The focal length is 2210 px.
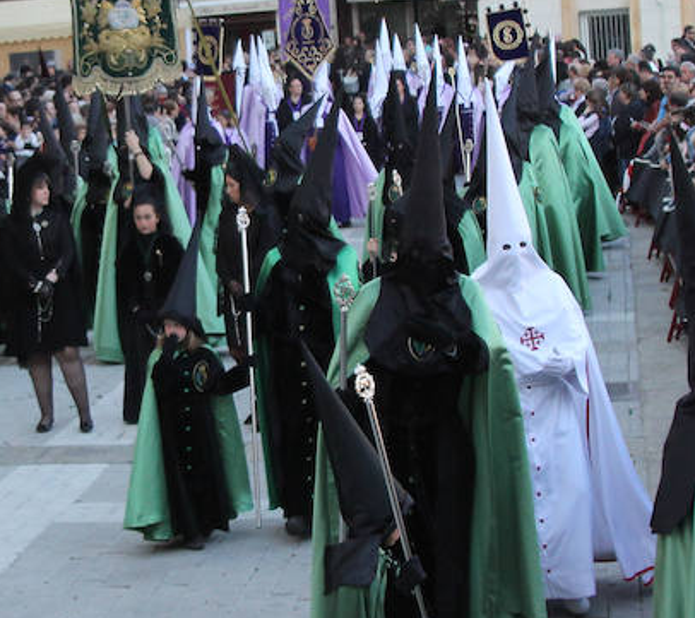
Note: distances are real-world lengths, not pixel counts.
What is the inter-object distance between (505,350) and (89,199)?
9.22 meters

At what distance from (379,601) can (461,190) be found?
9.39 m

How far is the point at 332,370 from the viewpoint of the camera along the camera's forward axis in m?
8.78

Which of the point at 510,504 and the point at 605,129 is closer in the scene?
the point at 510,504

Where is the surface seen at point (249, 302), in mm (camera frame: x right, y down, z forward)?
(-506, -35, 11385)

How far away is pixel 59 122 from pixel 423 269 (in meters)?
11.7

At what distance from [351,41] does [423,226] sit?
2753cm

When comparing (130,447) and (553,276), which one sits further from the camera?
(130,447)

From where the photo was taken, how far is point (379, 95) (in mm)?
23515

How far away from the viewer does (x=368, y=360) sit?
8641mm

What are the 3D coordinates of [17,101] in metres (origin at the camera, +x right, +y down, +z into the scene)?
(-3.99, -2.51, 26.67)

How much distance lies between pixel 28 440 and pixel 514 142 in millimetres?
4969

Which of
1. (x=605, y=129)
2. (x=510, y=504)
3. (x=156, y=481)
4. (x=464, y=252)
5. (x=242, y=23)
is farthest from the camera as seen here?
(x=242, y=23)

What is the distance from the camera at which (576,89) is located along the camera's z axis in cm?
2644

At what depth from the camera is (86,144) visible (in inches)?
738

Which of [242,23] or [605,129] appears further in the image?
[242,23]

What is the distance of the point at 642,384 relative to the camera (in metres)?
14.9

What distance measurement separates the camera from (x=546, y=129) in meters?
18.2

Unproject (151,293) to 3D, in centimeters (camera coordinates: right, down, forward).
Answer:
(-125, -10, 1414)

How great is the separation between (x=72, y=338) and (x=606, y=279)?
7261 millimetres

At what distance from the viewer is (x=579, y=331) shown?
9567 millimetres

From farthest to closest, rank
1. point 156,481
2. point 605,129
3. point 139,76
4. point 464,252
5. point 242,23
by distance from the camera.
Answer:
point 242,23 > point 605,129 > point 139,76 > point 464,252 > point 156,481

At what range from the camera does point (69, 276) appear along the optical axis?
13872mm
